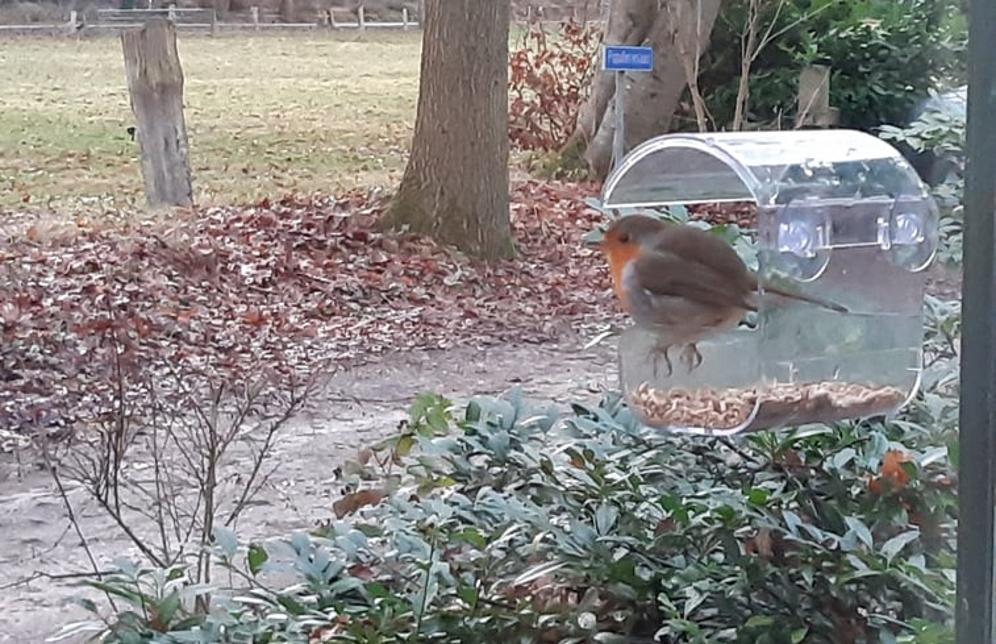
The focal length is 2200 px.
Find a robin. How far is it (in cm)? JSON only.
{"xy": [683, 283], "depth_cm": 113.1}
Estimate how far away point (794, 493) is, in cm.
119.5
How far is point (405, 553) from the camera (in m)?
1.165
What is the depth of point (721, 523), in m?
1.153
